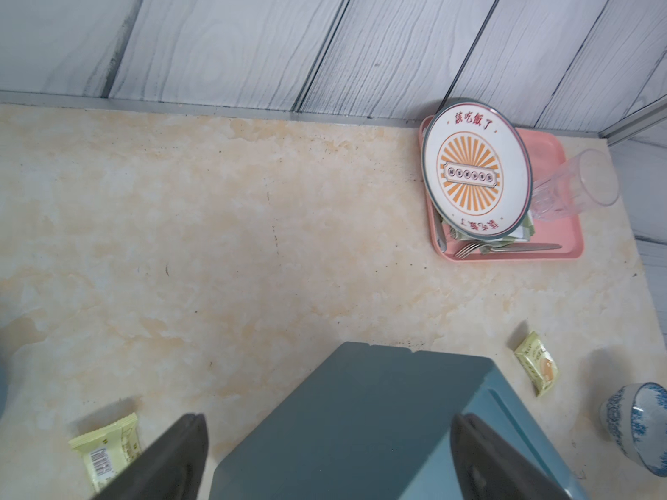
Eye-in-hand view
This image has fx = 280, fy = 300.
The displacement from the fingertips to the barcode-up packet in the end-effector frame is 19.2 centimeters to the left, 17.1 centimeters down and 9.5 centimeters forward.
